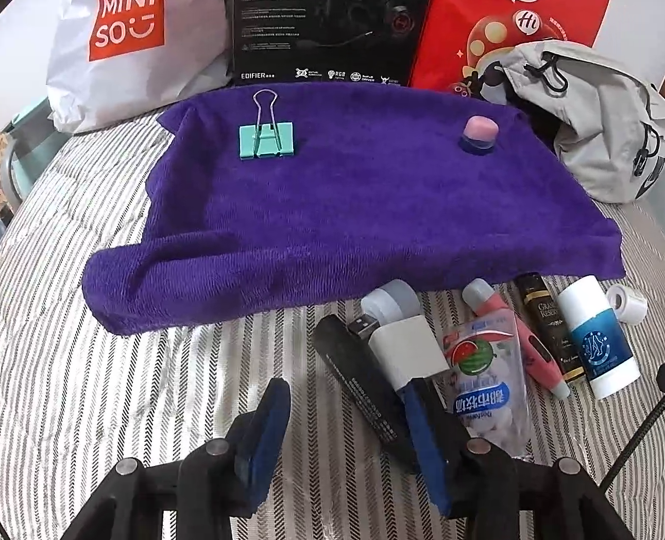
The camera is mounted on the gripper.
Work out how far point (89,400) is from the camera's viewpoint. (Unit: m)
0.120 meters.

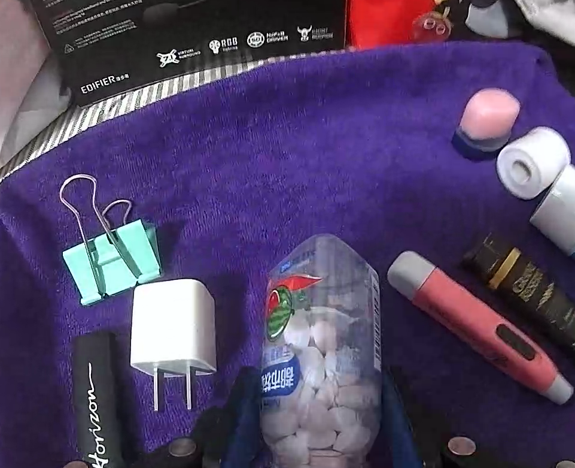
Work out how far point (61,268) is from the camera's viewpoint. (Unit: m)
0.158 meters.

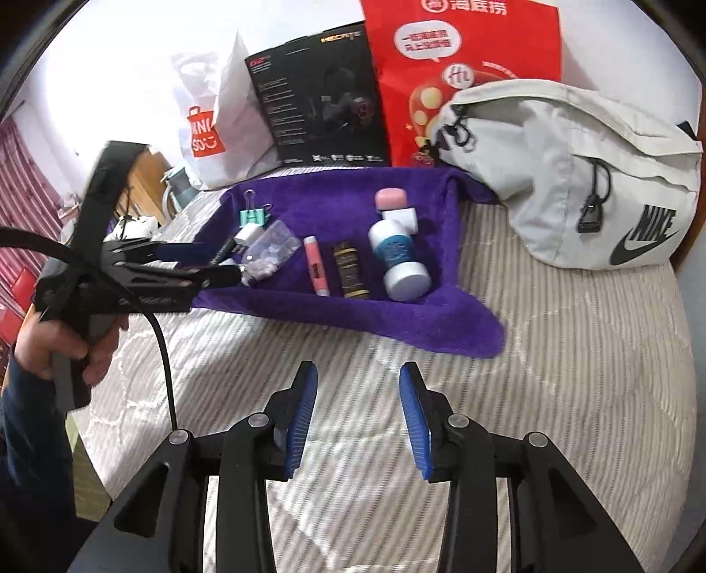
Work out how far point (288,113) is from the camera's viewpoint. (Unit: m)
0.354 meters.

